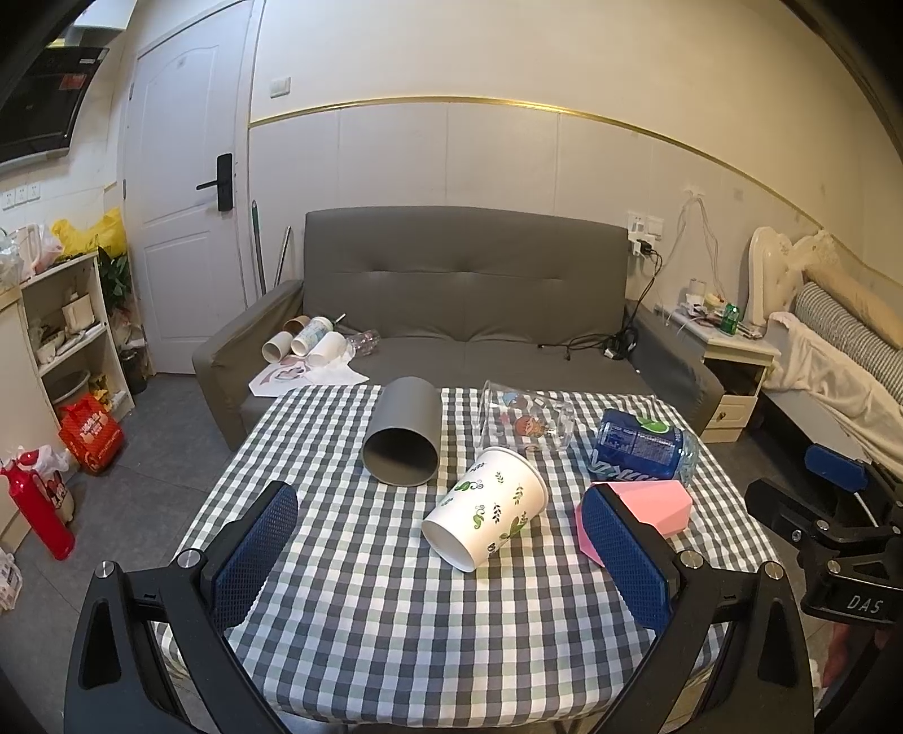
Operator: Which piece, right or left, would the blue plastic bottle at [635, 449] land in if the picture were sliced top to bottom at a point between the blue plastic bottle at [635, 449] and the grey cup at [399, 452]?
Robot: Right
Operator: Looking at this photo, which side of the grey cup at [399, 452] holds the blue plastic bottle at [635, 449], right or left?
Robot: Right
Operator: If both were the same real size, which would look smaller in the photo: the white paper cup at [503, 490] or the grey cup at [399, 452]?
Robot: The grey cup
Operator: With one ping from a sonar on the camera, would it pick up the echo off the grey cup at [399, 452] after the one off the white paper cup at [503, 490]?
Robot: Yes
